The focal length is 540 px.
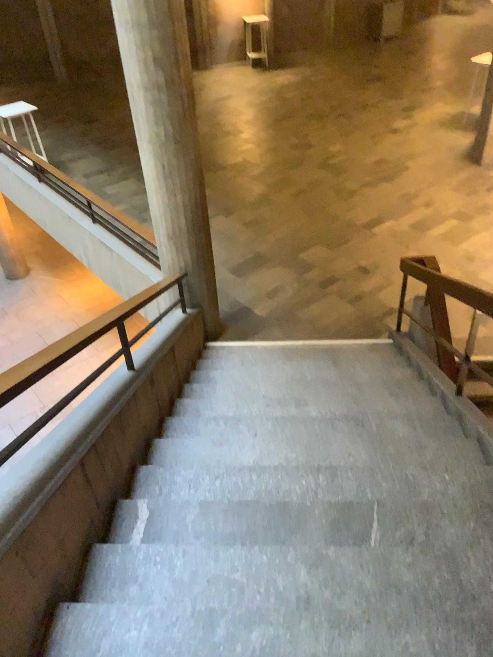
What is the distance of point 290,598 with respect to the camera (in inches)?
76.6

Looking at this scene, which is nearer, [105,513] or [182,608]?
[182,608]

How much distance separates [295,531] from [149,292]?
1809 millimetres

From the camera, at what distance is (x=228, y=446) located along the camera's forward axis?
10.5 feet

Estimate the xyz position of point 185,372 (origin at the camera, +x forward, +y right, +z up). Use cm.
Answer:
(455, -51, -42)

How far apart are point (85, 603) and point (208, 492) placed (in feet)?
2.78

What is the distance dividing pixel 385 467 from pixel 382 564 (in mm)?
811

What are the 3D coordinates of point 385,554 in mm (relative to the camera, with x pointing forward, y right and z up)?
(2180, 559, -932)

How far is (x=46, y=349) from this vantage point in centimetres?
220

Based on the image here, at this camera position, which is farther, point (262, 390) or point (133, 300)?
point (262, 390)

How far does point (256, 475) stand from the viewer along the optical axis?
112 inches

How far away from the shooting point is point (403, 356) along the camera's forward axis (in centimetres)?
487

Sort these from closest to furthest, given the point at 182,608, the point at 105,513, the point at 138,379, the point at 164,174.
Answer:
the point at 182,608 < the point at 105,513 < the point at 138,379 < the point at 164,174

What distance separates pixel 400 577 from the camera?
2053 millimetres

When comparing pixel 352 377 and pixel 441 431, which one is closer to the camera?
pixel 441 431

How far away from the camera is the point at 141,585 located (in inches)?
80.0

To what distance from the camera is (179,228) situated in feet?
16.2

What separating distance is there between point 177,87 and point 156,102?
0.20m

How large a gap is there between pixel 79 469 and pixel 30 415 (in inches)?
11.9

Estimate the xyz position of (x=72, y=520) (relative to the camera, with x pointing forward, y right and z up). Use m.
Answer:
(2.10, -0.67, -0.77)

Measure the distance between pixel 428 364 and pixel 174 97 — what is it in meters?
3.00

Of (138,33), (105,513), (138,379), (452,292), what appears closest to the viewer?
(105,513)

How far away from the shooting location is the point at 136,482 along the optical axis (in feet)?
9.21
